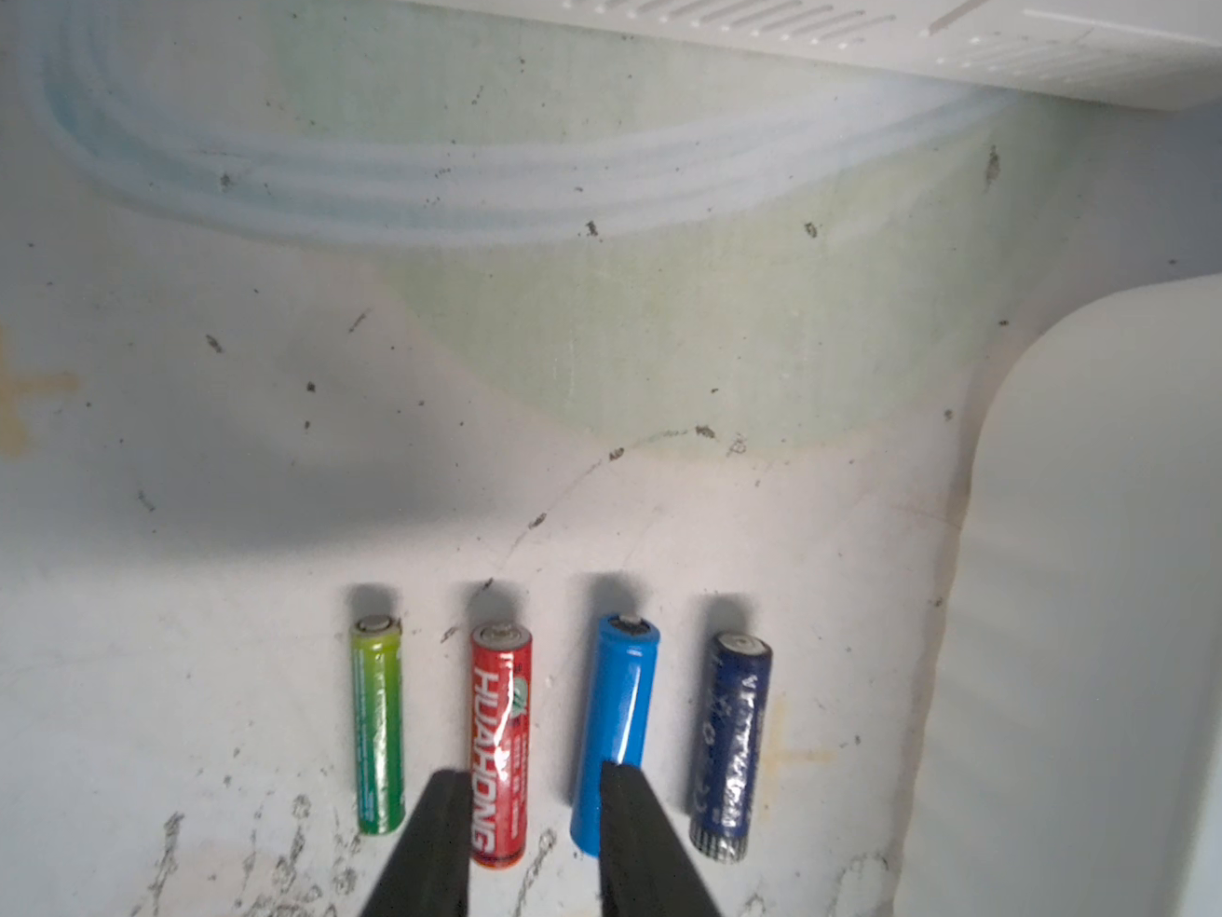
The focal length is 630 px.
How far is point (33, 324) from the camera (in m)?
0.118
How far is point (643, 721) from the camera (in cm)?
13.8
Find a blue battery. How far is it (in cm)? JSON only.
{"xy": [617, 713], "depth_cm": 13.6}
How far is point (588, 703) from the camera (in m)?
0.141
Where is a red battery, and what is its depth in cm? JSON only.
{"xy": [501, 731], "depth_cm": 13.1}
